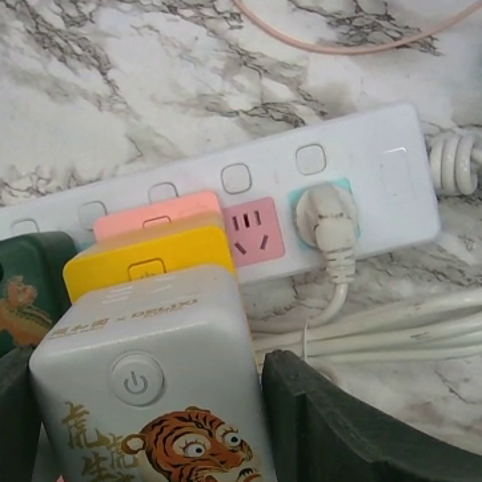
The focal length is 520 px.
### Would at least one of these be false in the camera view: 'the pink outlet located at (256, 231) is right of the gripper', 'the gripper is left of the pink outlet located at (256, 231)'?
No.

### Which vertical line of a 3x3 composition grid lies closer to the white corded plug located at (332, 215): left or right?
Right.

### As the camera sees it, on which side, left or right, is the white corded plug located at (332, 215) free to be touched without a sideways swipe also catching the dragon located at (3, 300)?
Right.

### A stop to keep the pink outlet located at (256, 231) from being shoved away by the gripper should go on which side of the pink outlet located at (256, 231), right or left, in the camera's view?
Right.

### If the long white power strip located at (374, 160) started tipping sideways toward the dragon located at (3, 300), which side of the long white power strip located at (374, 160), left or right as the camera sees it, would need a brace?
Left.

